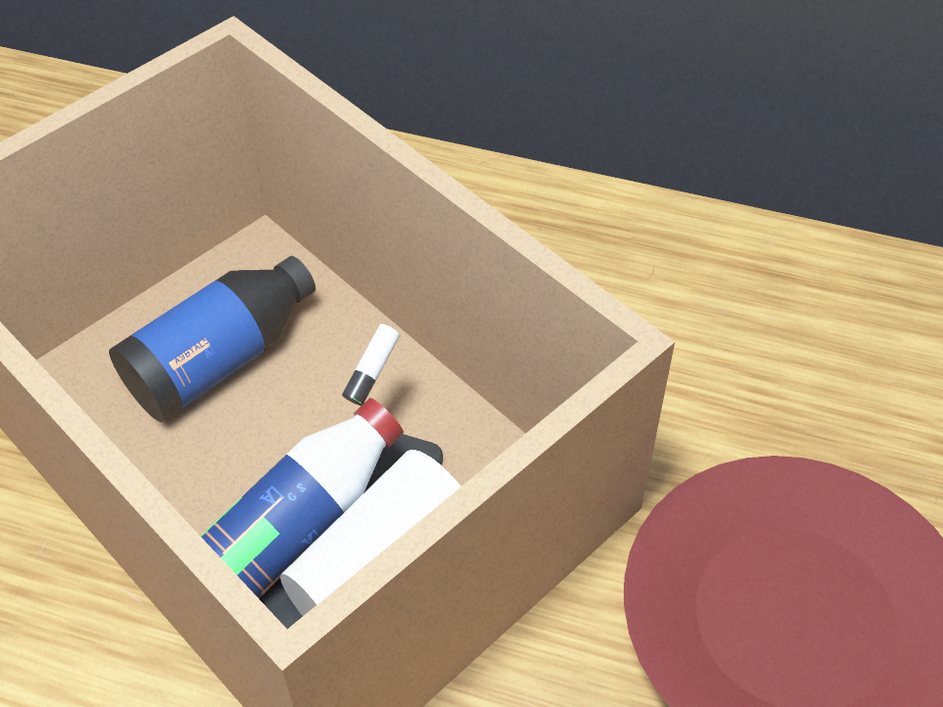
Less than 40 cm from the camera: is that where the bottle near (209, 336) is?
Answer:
No.
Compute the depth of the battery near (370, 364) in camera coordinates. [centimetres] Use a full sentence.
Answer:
The estimated depth of the battery near (370, 364) from the camera is 73.9 cm.
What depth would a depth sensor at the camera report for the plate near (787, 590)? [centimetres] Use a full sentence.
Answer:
The camera sees the plate near (787, 590) at a depth of 73.3 cm.
